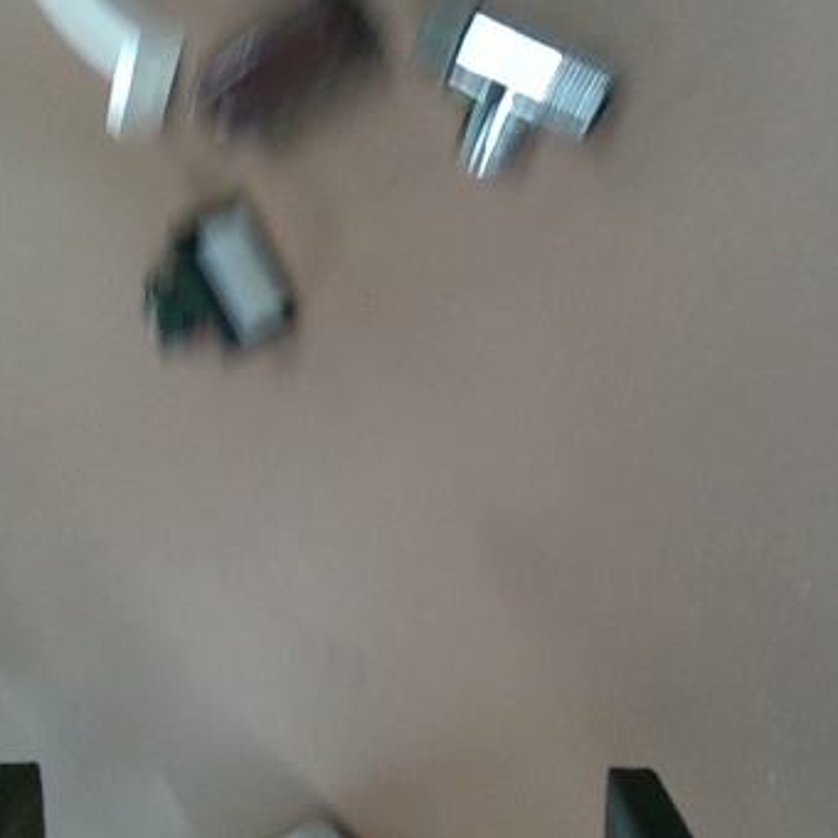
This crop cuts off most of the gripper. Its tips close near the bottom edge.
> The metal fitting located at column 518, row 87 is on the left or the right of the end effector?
right
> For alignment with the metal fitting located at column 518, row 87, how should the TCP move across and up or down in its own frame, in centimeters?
right by 4.8, up by 15.7
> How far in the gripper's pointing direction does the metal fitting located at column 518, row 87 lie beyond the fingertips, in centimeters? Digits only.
11.8
